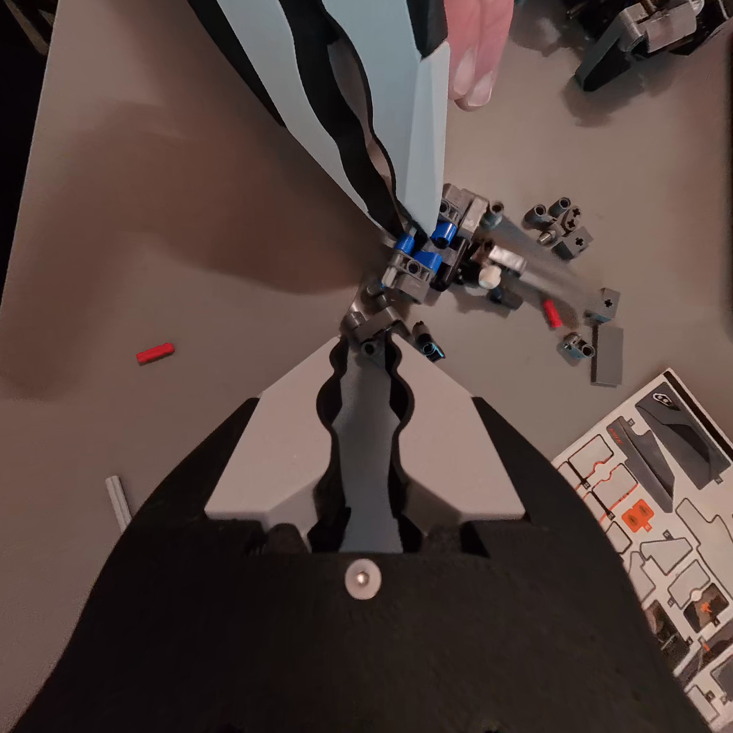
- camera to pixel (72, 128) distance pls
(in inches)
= 5.9
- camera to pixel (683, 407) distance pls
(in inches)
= 6.8
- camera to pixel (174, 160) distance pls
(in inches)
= 6.1
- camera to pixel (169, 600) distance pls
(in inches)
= 1.8
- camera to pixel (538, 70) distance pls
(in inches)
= 7.1
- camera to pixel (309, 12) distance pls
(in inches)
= 3.8
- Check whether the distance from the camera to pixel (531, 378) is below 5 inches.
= No.
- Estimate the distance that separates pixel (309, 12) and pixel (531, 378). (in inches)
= 6.9
